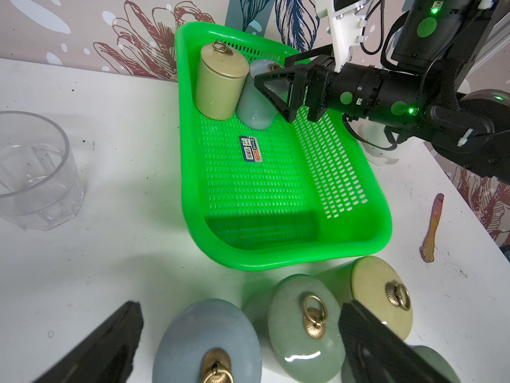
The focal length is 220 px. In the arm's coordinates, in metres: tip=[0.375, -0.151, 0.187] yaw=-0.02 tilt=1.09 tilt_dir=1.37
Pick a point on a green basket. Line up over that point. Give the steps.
Green basket: at (287, 262)
Going straight down, the gripper lands at: (206, 322)
Error right in the image: about 0.071 m
Error up in the image: about 0.045 m
Image right, in the arm's axes = (cos(yaw), sin(yaw)) = (cos(-0.02), sin(-0.02)) = (1.000, -0.020)
Image up, in the arm's axes = (-sin(yaw), cos(yaw)) = (0.020, 1.000)
Move = error right * image right + error up * image up = 0.071 * (1.000, -0.020) + 0.045 * (0.020, 1.000) = (0.072, 0.044) m
New position = tip + move = (0.375, -0.151) + (0.072, 0.044) = (0.447, -0.107) m
Distance to move = sqrt(0.072^2 + 0.044^2) = 0.084 m
Lined up already (within 0.02 m)? 0.084 >= 0.02, so no
